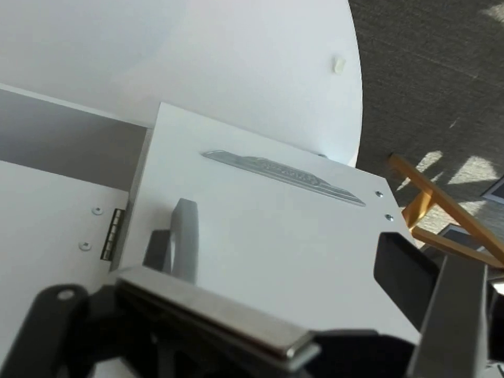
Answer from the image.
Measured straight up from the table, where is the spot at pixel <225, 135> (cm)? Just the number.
7
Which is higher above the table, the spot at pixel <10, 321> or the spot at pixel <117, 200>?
spot at pixel <10, 321>
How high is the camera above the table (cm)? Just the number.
39
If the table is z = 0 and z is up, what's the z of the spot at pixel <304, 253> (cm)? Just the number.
20
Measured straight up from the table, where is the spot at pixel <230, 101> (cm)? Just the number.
0
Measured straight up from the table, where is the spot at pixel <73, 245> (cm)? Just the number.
23
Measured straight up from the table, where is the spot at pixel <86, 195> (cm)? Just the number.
19
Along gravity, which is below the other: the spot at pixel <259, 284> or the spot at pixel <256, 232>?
spot at pixel <256, 232>
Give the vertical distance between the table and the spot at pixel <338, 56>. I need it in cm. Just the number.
0
